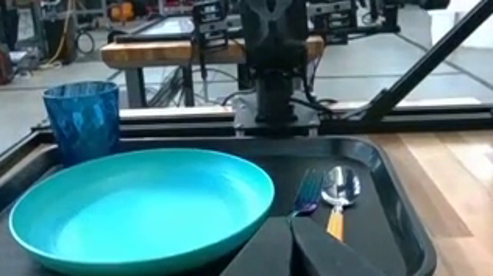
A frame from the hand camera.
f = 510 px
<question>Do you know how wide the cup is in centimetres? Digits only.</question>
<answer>8.1</answer>
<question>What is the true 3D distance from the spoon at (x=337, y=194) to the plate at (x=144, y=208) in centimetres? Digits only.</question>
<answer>21.4</answer>
